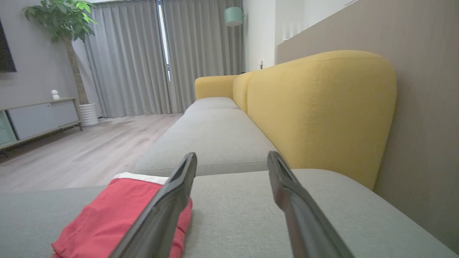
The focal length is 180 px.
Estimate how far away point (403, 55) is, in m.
0.524
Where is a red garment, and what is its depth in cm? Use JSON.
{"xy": [88, 240], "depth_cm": 22.5}
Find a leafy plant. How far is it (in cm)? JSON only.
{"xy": [61, 14], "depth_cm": 225.3}
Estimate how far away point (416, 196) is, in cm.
50.8
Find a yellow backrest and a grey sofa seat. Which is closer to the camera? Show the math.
Yellow backrest: pixel (321, 97), depth ≈ 52.1 cm
Grey sofa seat: pixel (217, 133), depth ≈ 81.8 cm
Comparison: 52.1 < 81.8
Closer to the camera: yellow backrest
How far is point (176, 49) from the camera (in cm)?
328.1
